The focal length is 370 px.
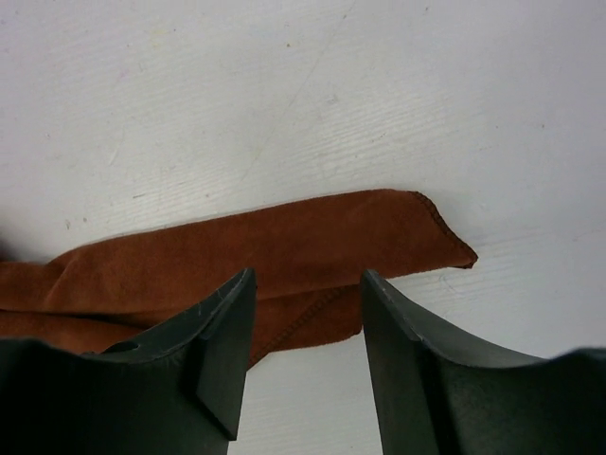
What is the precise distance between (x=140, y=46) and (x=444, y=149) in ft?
0.693

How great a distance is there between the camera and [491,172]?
0.225 metres

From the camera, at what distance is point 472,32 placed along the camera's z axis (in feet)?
0.712

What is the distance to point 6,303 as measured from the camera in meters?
0.270

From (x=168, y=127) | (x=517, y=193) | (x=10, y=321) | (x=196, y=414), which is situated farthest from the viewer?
(x=10, y=321)

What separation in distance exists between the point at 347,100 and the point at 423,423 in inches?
7.95

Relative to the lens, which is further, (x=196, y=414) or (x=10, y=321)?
(x=10, y=321)

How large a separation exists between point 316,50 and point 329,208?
0.099 metres

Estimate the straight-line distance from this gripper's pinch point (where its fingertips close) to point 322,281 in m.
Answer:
0.090

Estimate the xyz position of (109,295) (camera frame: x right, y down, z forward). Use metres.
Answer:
(-0.142, 0.043, 0.260)

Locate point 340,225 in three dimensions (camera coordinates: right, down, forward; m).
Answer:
(0.019, -0.005, 0.236)

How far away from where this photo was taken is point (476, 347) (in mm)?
73

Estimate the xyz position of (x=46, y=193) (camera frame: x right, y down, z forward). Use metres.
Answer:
(-0.196, -0.029, 0.273)

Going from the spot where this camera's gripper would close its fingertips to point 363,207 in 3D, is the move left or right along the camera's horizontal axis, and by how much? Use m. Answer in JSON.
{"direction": "right", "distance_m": 0.034}

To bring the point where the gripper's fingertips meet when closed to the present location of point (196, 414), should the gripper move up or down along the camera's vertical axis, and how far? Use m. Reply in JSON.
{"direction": "down", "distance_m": 0.019}

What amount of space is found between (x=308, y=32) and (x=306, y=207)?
0.357 ft

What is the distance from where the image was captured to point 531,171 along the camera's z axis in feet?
0.726

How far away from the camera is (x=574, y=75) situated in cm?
21.2

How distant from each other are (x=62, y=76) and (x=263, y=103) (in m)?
0.149

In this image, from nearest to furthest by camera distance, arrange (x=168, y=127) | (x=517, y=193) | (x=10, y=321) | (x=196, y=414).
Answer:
(x=196, y=414) < (x=517, y=193) < (x=168, y=127) < (x=10, y=321)

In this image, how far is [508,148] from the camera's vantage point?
0.222 meters

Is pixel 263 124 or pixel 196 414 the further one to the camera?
pixel 263 124

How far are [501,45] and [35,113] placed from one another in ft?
1.036

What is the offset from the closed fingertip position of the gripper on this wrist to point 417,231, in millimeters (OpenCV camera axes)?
(67, -19, 79)

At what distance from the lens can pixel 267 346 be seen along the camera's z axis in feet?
0.845

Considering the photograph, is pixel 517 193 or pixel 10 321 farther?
pixel 10 321

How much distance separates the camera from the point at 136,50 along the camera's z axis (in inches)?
9.81
